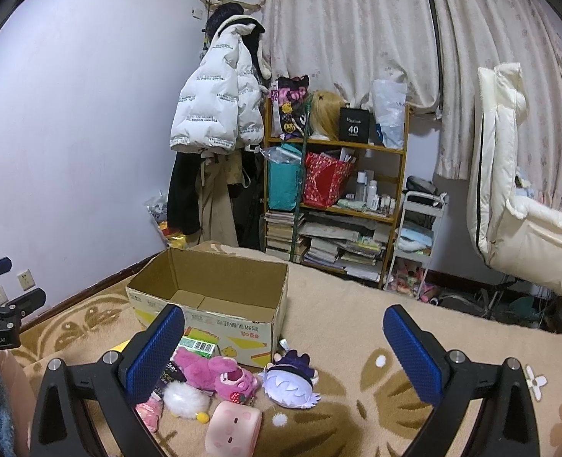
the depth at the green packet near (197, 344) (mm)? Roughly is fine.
300
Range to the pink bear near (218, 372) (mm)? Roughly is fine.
251
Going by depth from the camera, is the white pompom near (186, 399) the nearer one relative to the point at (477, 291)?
Yes
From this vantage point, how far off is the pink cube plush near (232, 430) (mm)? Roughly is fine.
183
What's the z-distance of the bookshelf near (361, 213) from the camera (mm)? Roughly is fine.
1080
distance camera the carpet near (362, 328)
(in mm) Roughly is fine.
405
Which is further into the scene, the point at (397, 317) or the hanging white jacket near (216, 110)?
hanging white jacket near (216, 110)
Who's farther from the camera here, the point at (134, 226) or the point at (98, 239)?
point at (134, 226)
